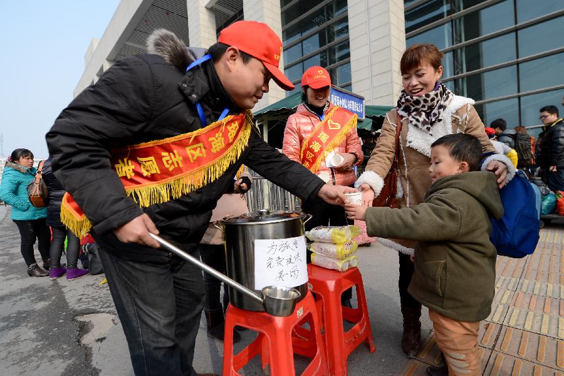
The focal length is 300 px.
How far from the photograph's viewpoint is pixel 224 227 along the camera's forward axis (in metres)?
1.63

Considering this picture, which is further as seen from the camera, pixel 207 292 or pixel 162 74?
pixel 207 292

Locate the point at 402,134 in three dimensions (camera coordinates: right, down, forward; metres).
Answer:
(0.83, -0.37, 2.06)

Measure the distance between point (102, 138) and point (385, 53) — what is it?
764cm

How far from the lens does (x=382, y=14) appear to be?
725 centimetres

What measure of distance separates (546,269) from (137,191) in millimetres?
4231

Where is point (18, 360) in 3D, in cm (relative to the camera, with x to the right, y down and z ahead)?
(-209, 136, 237)

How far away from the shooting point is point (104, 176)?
1.08 m

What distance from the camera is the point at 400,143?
2078 millimetres

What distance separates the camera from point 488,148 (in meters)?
1.78

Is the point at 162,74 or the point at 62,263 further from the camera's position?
the point at 62,263

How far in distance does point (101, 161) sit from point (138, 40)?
76.9 ft

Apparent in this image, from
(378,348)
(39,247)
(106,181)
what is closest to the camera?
(106,181)

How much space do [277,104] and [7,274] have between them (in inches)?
222

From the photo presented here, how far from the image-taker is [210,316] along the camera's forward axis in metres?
2.48

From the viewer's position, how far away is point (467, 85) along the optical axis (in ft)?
27.7

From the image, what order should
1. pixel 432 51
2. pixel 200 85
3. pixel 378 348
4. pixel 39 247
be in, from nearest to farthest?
pixel 200 85 → pixel 432 51 → pixel 378 348 → pixel 39 247

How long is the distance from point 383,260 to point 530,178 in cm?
436

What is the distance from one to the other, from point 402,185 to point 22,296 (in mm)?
4776

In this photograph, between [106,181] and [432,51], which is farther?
[432,51]

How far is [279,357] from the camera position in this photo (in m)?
1.40

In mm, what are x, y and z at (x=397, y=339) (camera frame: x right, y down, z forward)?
(864, 1131, 2232)

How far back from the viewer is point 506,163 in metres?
1.61
